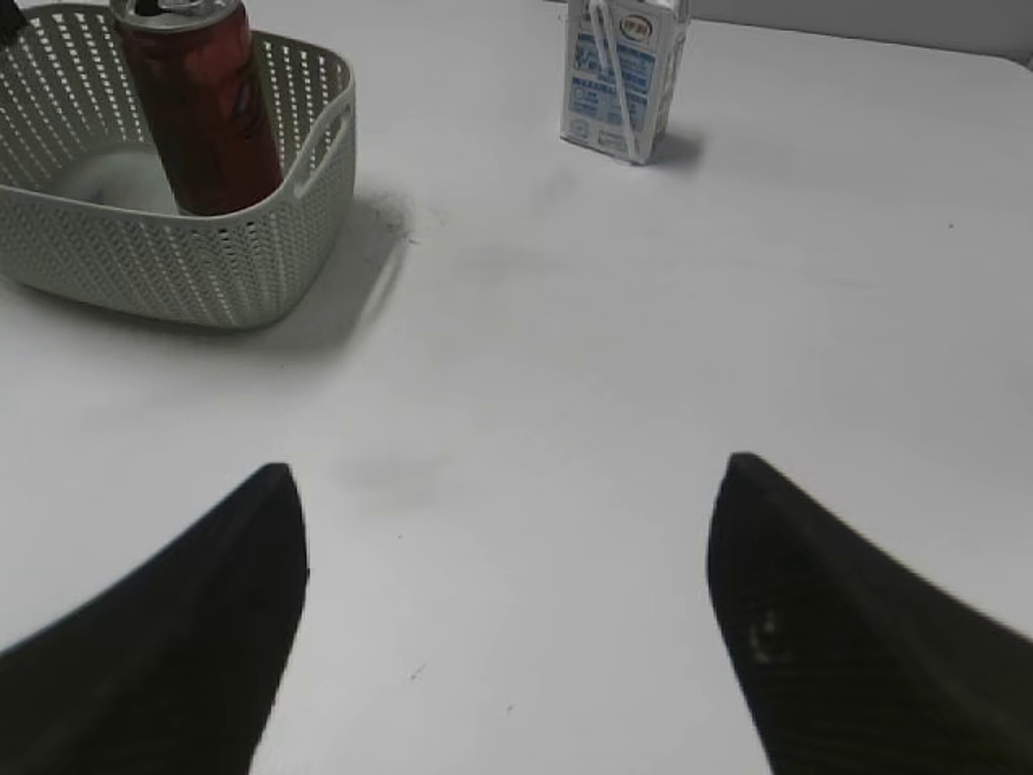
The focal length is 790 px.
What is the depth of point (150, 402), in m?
0.376
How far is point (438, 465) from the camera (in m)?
0.351
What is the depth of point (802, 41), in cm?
57.5
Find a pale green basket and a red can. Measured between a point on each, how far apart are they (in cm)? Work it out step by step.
Pale green basket: at (94, 233), depth ≈ 33.6 cm
Red can: at (188, 49), depth ≈ 32.4 cm
Difference across the image ≈ 8.5 cm
Depth difference = 33.6 - 32.4 = 1.2 cm
Distance = sqrt(difference across the image^2 + depth difference^2) = sqrt(8.5^2 + 1.2^2) = 8.6 cm
